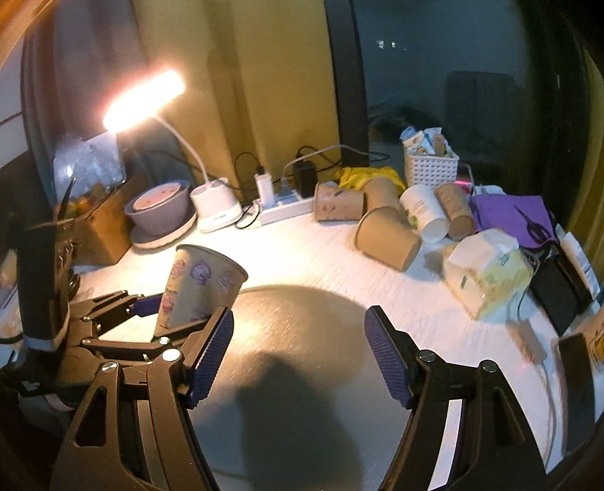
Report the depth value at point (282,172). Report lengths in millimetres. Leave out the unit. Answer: 477
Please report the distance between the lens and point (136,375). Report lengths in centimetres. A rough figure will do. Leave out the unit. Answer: 6
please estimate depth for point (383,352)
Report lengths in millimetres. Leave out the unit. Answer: 88
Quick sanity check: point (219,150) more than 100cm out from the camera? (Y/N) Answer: N.
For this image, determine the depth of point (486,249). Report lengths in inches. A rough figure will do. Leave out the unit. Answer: 8
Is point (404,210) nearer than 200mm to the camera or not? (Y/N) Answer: N.
